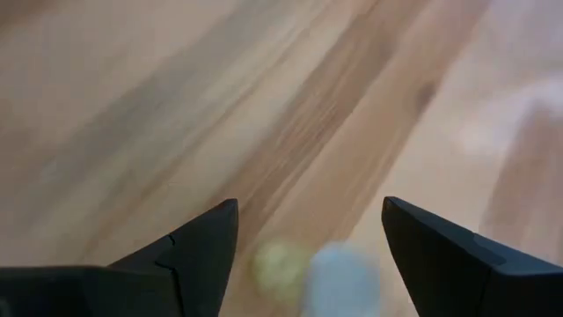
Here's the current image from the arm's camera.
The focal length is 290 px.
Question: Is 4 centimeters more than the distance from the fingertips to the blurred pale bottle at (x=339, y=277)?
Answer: no

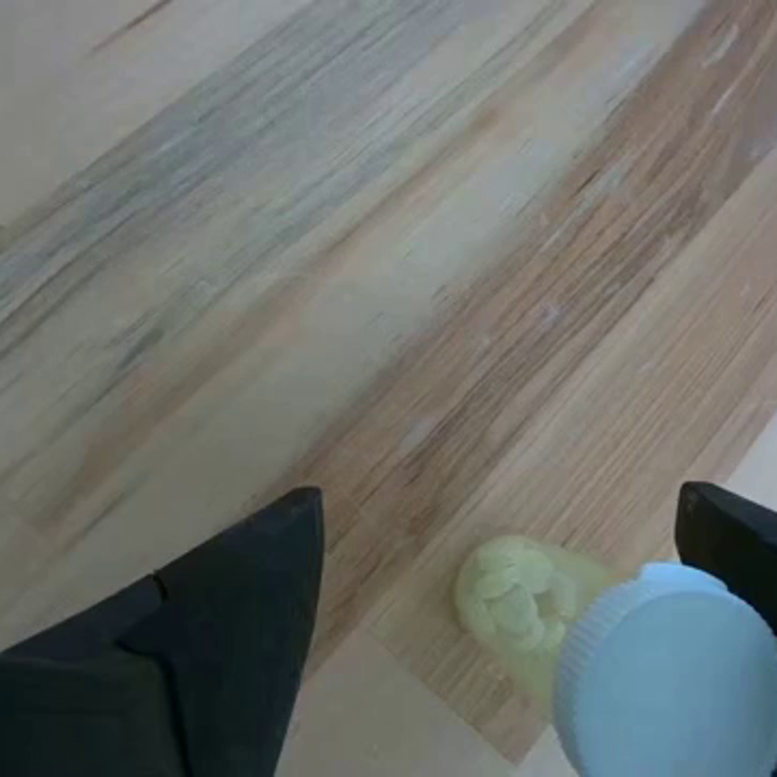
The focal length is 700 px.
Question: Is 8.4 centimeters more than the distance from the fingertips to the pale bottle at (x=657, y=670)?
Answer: yes

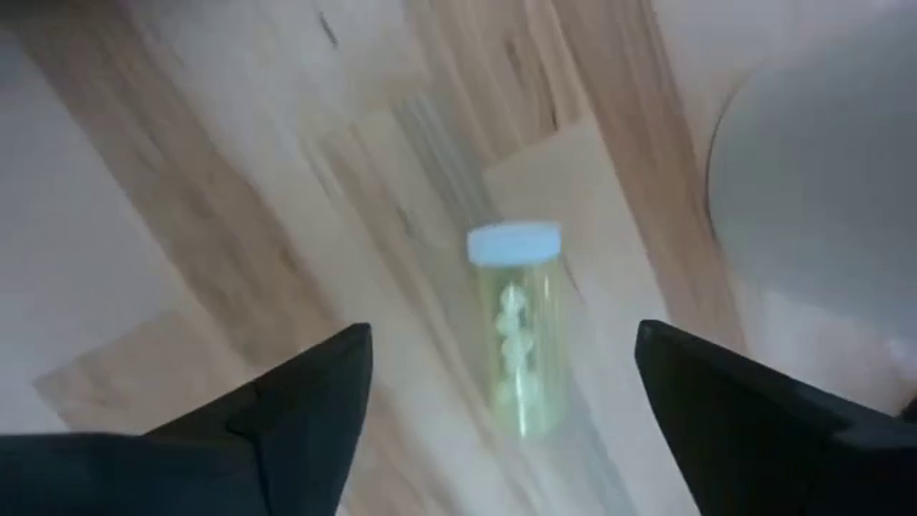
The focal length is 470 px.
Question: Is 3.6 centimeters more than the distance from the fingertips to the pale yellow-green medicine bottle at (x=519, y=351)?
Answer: no

